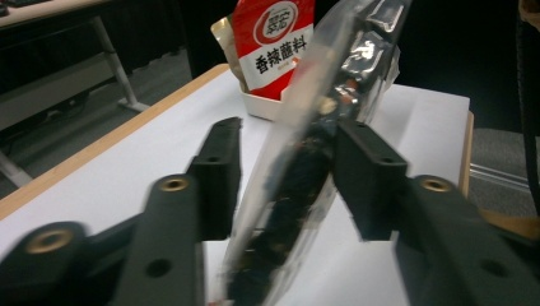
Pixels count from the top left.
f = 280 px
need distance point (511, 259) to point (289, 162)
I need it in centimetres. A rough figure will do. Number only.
7
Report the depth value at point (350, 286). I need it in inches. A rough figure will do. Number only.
11
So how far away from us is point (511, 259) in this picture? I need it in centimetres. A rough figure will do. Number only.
5
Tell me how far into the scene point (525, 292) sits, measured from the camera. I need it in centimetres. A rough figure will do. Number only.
5
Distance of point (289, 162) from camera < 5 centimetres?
No.
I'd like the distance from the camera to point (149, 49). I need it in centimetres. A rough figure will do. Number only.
233
